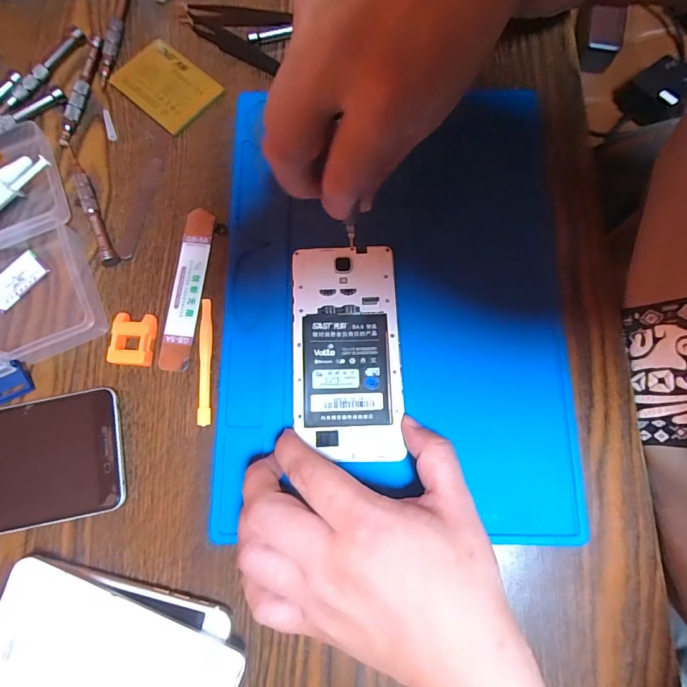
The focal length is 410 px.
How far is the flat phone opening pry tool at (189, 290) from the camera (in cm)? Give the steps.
Edges: (204, 209), (171, 371)
Real size parallel to the image plane ≈ 11.5 cm
Size in pixels = √((204 - 171)² + (371 - 209)²) = 165 px
Distance = focal length × real size / size in pixels = 410 × 11.5 / 165 = 28.6 cm
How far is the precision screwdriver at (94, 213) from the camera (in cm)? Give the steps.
Edges: (68, 145), (112, 266)
Real size parallel to the image plane ≈ 9.3 cm
Size in pixels = √((112 - 68)² + (266 - 145)²) = 129 px
Distance = focal length × real size / size in pixels = 410 × 9.3 / 129 = 29.6 cm
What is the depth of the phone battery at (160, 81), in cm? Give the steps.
Edges: (132, 57), (200, 114)
Real size parallel to the image plane ≈ 6.9 cm
Size in pixels = √((200 - 132)² + (114 - 57)²) = 89 px
Distance = focal length × real size / size in pixels = 410 × 6.9 / 89 = 31.8 cm
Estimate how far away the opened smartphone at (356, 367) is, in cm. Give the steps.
Edges: (340, 248), (350, 462)
Real size parallel to the image plane ≈ 14.0 cm
Size in pixels = √((350 - 340)² + (462 - 248)²) = 214 px
Distance = focal length × real size / size in pixels = 410 × 14.0 / 214 = 26.8 cm
